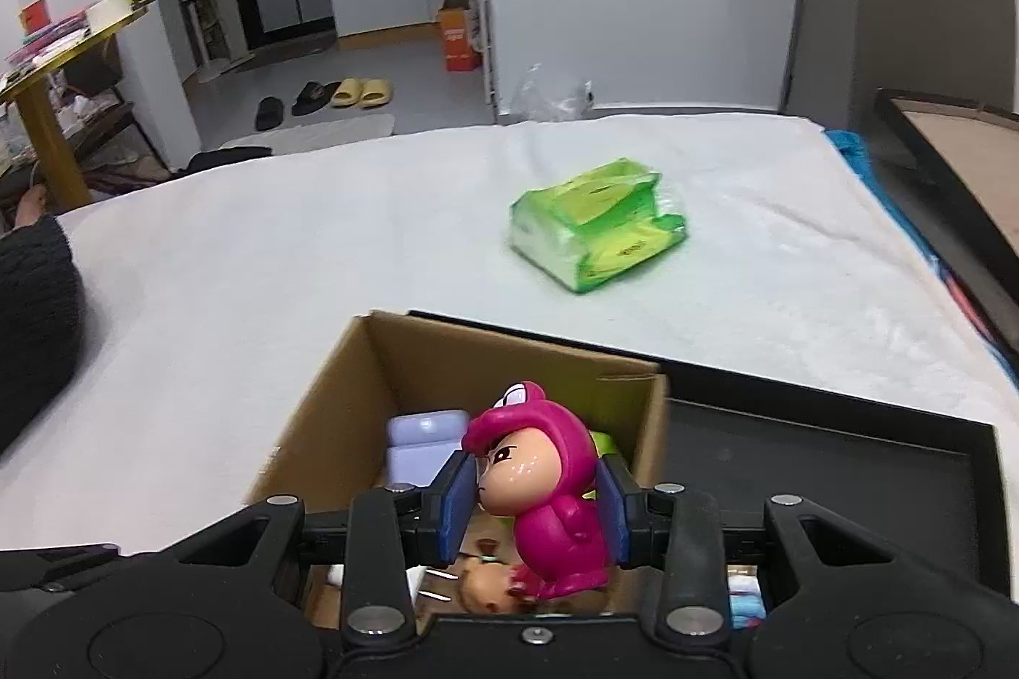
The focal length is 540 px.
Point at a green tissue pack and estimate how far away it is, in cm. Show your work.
Location: (587, 228)
Opposite edges: (569, 179), (619, 273)
Size in the image = sqrt((619 - 569)^2 + (273 - 179)^2) = 106 px
Real size: about 8.6 cm
Distance = focal length * real size / size in the image = 540 * 8.6 / 106 = 43.8 cm
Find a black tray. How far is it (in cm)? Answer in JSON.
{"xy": [919, 478], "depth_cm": 27.0}
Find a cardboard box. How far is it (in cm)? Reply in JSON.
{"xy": [454, 12], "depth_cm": 177.1}
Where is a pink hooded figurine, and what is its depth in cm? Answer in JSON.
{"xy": [539, 455], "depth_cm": 12.6}
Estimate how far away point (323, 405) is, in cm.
23.3
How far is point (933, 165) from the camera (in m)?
0.485
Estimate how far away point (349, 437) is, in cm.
25.7
